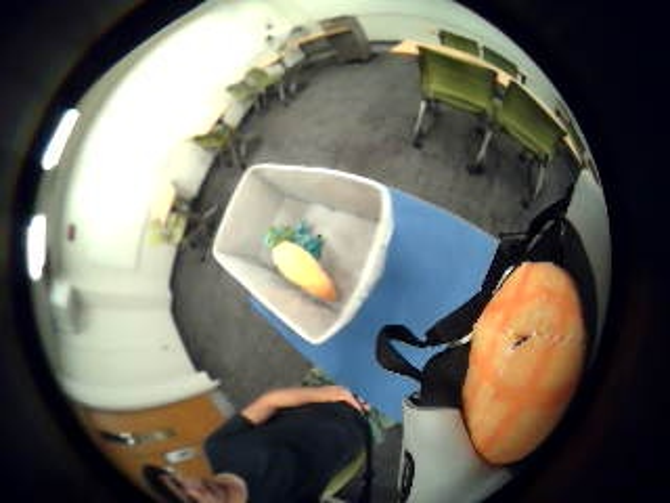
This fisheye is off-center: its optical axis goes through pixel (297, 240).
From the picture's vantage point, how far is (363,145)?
4.123ft

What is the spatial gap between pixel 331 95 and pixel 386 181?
1560mm

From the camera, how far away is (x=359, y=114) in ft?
4.46

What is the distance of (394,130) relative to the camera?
3.719 feet

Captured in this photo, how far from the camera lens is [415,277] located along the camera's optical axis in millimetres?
286

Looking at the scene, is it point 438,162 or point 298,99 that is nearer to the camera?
point 438,162

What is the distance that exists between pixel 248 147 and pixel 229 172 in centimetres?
47.1

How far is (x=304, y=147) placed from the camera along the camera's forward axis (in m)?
1.59

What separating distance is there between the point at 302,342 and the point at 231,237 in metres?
0.33

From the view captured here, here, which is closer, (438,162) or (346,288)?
(346,288)

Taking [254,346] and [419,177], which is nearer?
[419,177]

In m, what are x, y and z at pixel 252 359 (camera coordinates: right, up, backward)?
(-0.452, -1.182, -1.348)

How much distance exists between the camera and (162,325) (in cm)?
218.5

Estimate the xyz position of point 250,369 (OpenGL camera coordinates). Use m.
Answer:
(-0.486, -1.323, -1.336)

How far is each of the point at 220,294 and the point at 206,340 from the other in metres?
0.77

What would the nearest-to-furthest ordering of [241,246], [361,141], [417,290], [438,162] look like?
[417,290], [241,246], [438,162], [361,141]

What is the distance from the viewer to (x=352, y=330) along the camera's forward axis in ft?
1.06

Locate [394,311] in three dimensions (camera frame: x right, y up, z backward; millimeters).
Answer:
(202, -148, -291)

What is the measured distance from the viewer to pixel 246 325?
1469mm

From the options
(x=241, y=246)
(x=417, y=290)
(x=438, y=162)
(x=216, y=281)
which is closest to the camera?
(x=417, y=290)

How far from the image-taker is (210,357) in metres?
1.66

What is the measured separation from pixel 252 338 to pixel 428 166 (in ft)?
7.00

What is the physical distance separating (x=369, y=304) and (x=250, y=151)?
2.42 m
